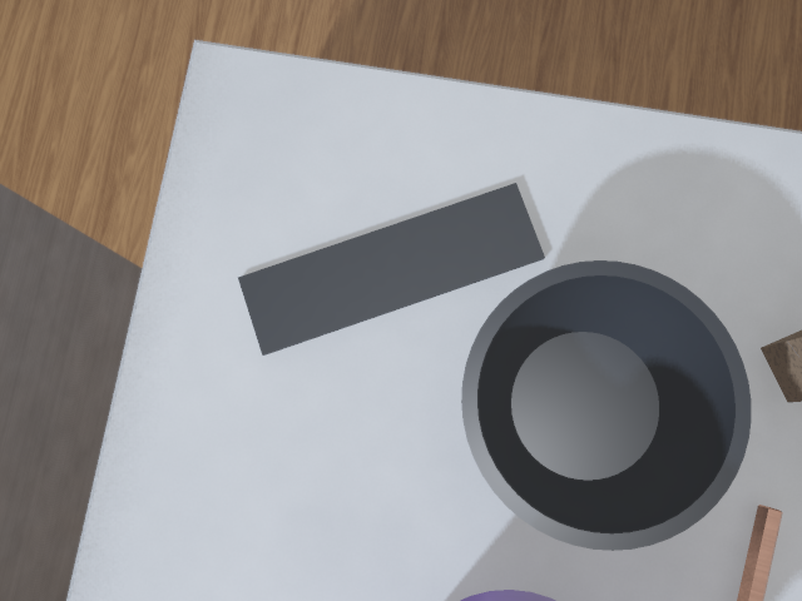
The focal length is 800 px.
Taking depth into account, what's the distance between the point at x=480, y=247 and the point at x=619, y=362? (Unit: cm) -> 6.5
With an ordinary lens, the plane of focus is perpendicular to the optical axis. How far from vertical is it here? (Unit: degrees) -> 80
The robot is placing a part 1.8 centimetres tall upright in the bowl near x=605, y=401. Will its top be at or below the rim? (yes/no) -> yes
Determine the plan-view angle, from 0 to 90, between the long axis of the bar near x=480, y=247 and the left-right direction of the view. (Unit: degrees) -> 19
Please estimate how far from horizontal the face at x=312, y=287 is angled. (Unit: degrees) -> 0
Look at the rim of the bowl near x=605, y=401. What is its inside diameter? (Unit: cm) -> 8.1
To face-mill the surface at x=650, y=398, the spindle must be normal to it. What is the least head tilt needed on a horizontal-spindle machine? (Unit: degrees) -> 89
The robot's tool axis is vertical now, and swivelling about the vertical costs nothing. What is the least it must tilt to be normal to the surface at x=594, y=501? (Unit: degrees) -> 63
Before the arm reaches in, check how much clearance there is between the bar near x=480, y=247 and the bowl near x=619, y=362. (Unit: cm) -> 2.3
